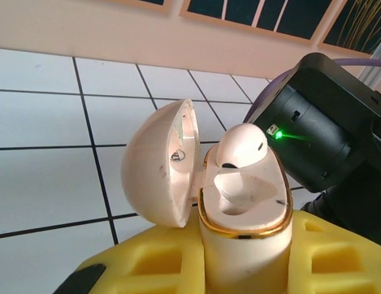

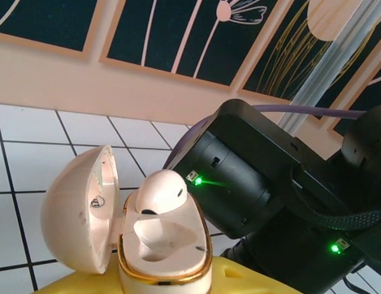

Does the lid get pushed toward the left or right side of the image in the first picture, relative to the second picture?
right
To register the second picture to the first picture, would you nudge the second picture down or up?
up
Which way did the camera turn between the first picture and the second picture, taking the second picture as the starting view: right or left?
left
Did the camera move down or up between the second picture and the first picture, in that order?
down
